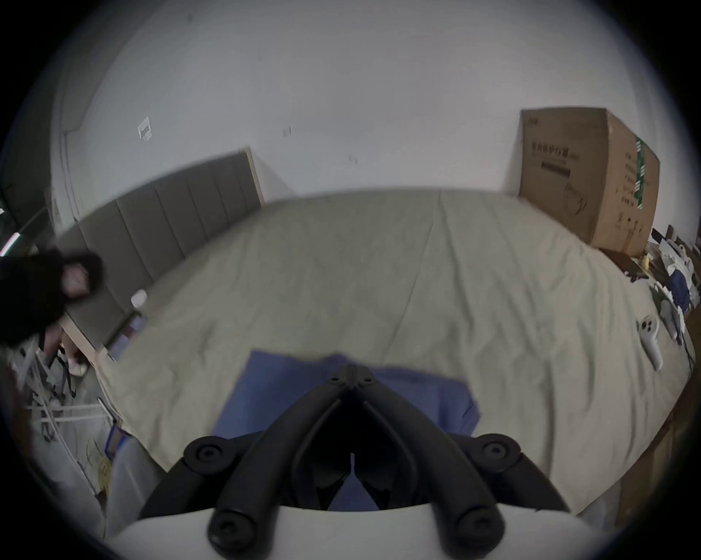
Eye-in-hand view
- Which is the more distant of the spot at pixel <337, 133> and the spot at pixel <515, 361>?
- The spot at pixel <337, 133>.
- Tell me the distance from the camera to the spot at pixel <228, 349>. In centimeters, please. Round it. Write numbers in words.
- Twenty-seven centimetres.
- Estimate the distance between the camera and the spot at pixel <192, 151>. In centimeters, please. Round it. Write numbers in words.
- One hundred centimetres.
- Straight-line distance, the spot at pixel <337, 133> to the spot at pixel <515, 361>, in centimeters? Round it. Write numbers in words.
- One hundred thirteen centimetres.
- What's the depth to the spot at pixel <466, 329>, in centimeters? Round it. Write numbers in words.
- Twenty-five centimetres.
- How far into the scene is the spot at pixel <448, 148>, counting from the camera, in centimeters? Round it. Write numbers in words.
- Eighty-two centimetres.
